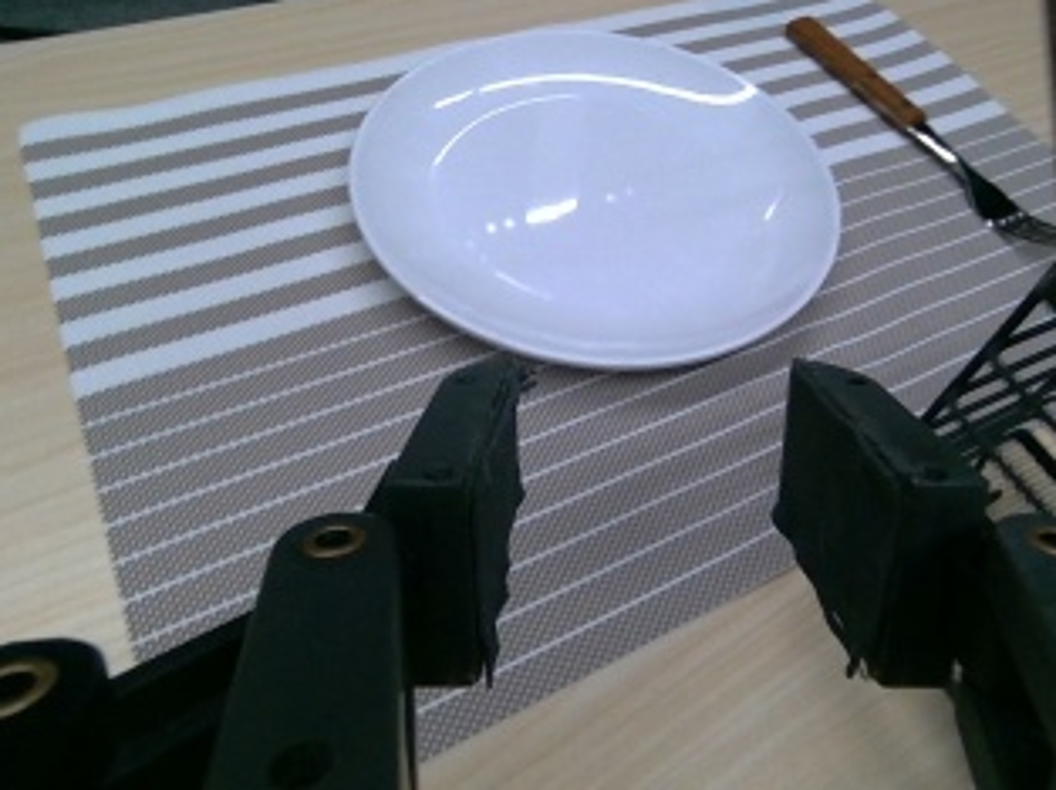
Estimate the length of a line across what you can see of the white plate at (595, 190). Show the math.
True size ≈ 19.7 cm
Edge pixels: (351, 160), (834, 240)
Size in pixels = √((834 - 351)² + (240 - 160)²) = 490 px
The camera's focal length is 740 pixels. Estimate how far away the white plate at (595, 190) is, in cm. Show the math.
Depth = focal length × true size / size in pixels = 740 × 19.7 / 490 = 29.8 cm
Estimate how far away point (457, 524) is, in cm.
7.5
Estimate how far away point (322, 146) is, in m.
0.32
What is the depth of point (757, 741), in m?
0.20
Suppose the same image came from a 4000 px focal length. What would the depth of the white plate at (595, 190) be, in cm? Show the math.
Depth = focal length × true size / size in pixels = 4000 × 19.7 / 490 = 160.8 cm
